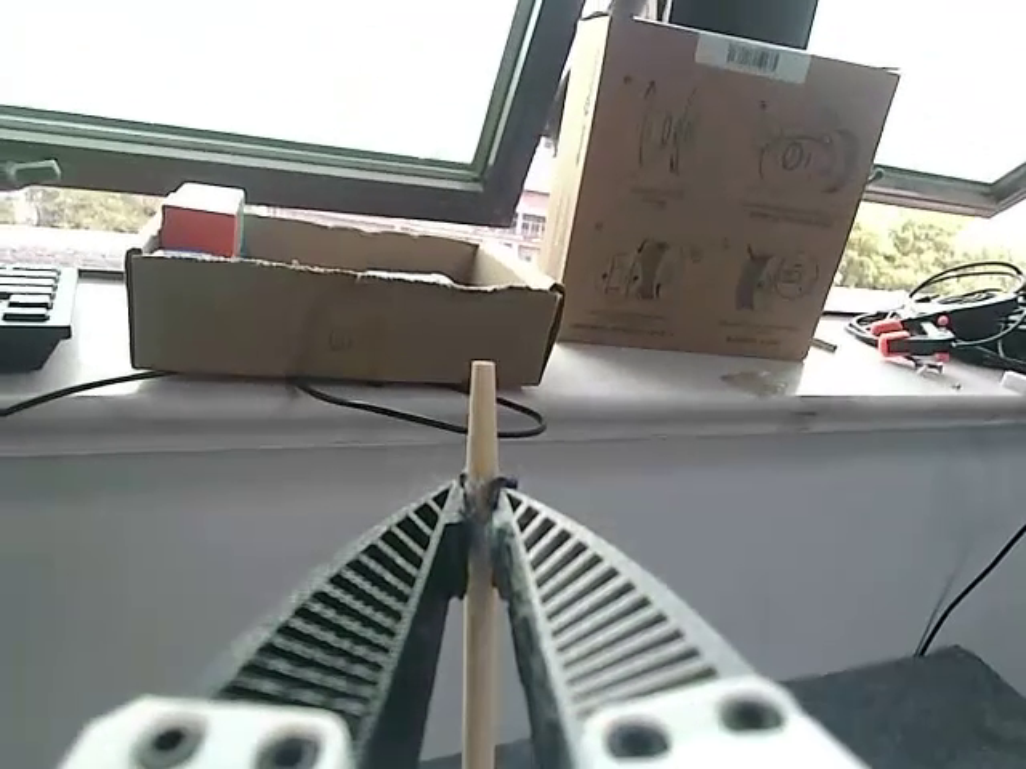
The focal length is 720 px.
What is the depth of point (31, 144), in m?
0.588
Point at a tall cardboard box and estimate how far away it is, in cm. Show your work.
Position in the image: (714, 161)
Opposite edges: (684, 348), (740, 41)
Apparent size = sqrt((740 - 684)**2 + (348 - 41)**2) = 312 px
True size ~ 18.2 cm
Depth = focal length * true size / apparent size = 720 * 18.2 / 312 = 42.0 cm
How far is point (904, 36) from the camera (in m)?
0.870
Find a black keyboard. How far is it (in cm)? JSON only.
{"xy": [37, 295], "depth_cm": 32.3}
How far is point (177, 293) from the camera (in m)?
0.295
